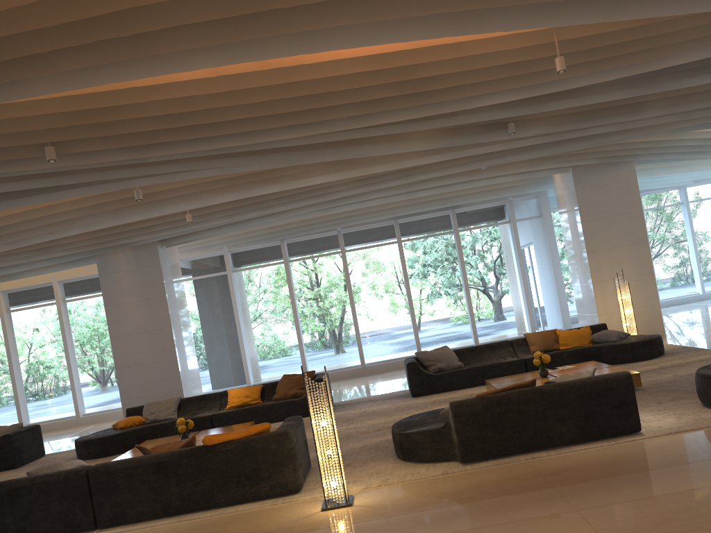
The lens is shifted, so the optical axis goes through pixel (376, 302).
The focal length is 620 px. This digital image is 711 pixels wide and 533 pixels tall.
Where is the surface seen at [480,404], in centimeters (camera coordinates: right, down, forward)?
(93, 93, 554)

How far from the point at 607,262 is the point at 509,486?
8467mm

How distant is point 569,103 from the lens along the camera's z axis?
24.1 ft

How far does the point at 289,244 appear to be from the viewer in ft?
48.8

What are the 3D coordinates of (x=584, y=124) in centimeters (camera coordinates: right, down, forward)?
(286, -244, 847)

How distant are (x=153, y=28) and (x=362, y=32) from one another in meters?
1.48

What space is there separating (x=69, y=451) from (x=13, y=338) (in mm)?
5621

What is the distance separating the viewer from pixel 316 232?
14.3m

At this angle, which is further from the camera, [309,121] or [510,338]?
[510,338]

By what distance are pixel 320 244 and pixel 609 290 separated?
665 centimetres

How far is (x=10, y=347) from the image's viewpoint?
1469 cm

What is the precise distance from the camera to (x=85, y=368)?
14855 millimetres

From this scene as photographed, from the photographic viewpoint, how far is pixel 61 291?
48.5 ft

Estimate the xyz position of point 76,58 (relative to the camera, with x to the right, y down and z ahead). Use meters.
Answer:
(-2.10, -1.70, 4.31)

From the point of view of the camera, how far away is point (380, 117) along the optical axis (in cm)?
665

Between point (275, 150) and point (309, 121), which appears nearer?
point (309, 121)

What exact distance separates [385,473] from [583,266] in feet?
27.0

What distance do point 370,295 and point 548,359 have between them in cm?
717

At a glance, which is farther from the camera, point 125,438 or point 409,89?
point 125,438

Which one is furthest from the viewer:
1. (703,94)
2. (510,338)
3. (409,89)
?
(510,338)

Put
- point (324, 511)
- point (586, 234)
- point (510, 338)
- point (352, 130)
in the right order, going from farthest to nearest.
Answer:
point (510, 338) > point (586, 234) > point (352, 130) > point (324, 511)

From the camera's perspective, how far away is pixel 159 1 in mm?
3967

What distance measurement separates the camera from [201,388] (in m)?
13.3
